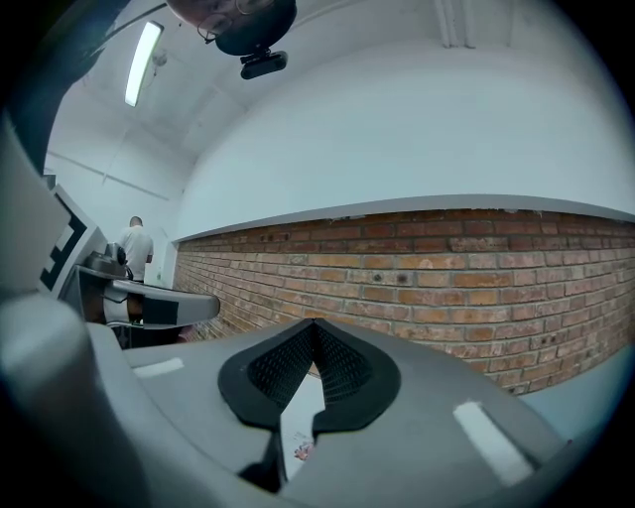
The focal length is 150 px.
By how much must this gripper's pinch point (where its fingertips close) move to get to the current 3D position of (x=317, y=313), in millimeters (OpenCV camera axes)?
(13, 211, 476)

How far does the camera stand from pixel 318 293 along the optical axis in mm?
599

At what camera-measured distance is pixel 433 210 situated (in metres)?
0.444

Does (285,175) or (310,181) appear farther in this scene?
(285,175)

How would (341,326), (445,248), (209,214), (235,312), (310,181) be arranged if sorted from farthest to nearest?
(209,214) → (235,312) → (310,181) → (445,248) → (341,326)

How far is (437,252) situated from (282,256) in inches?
25.98

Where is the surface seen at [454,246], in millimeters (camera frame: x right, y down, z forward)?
(459, -7, 390)

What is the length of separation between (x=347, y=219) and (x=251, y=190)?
1.848 ft

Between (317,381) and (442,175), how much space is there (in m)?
0.847

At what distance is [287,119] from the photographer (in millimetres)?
801

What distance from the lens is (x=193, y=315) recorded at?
0.095 m

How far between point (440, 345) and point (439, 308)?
0.126 m

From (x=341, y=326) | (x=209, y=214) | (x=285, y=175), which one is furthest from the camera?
(x=209, y=214)

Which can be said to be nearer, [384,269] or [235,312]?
[384,269]

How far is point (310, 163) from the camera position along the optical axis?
0.586m

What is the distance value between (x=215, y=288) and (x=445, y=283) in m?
1.383

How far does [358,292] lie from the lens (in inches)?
20.62

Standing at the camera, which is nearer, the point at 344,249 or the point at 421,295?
the point at 421,295

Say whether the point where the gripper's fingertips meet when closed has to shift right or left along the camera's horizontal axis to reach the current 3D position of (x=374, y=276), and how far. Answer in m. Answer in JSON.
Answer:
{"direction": "right", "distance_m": 0.215}

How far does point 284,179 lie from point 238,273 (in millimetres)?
655

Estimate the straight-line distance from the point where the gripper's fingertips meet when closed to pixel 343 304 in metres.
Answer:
0.474

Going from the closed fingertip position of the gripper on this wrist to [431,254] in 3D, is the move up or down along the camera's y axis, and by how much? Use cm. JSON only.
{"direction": "up", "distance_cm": 3.3}

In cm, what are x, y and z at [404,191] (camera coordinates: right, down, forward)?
(25.4, -16.4, 38.0)

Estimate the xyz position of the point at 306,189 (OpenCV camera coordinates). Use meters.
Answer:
(-0.041, -0.236, 0.565)

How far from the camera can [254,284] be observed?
804mm

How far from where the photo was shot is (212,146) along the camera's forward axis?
1.773 metres

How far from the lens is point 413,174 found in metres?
0.374
